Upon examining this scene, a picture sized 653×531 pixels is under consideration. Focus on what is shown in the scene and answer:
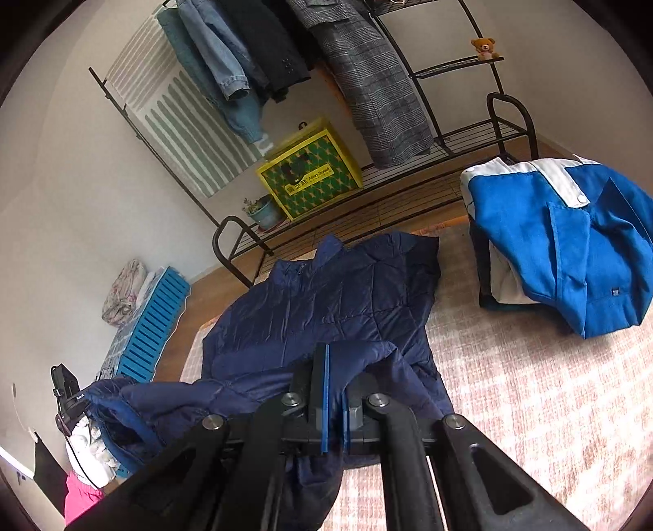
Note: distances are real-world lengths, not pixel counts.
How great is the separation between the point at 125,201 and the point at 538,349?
90.79 inches

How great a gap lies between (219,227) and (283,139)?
53.1 cm

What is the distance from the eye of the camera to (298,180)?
877mm

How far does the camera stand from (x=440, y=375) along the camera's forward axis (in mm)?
257

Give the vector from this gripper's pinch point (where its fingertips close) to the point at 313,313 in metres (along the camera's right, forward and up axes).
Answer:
(-0.025, 0.319, -0.021)

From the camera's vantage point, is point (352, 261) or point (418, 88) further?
point (418, 88)

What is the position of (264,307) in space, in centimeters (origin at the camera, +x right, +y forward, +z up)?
(-14.1, 55.5, -6.0)

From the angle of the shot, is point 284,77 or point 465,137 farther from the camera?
point 465,137

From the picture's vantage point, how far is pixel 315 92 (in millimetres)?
840

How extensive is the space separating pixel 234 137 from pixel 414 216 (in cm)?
80.1

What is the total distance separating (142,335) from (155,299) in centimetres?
32.0

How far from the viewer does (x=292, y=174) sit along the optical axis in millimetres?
859

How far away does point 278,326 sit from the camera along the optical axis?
48.1 centimetres

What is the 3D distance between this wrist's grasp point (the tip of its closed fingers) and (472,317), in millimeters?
258

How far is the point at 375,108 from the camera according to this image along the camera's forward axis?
570 mm

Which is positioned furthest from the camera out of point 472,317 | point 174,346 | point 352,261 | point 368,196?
point 174,346

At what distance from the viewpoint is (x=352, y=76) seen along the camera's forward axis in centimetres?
50.5

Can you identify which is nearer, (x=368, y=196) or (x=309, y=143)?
(x=309, y=143)

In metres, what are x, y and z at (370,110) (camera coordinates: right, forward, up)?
(0.122, 0.571, 0.475)

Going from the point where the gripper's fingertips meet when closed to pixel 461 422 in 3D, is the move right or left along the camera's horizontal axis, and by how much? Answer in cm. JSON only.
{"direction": "right", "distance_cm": 4.2}

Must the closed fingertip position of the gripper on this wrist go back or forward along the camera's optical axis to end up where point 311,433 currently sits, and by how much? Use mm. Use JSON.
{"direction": "back", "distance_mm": 62}

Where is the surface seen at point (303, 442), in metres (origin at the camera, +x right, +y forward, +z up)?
(-0.007, 0.064, -0.049)

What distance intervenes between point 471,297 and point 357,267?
211mm

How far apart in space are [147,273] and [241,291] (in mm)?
1230

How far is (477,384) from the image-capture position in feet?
0.779

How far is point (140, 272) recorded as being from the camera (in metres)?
1.772

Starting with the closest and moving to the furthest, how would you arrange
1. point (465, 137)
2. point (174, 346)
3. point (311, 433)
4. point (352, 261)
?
point (311, 433) < point (352, 261) < point (465, 137) < point (174, 346)
